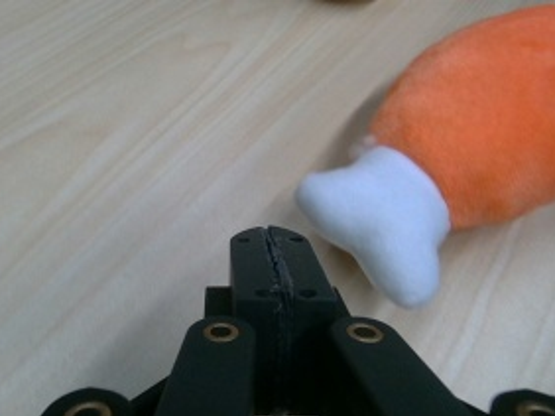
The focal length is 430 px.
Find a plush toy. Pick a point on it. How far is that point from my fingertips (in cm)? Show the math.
Where the fingertips would meet: at (264, 265), depth ≈ 11.4 cm
Plush toy: at (504, 113), depth ≈ 13.8 cm
Forward = object depth − fingertip depth = 13.8 − 11.4 = 2.4 cm
Right of the fingertips ≈ 8.0 cm
Down from the fingertips ≈ -4.8 cm
Total distance = √(forward² + right² + down²) = √(2.4² + 8.0² + (-4.8)²) = 9.6 cm
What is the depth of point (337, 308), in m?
0.080
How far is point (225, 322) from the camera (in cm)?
7.5
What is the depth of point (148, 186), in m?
0.171
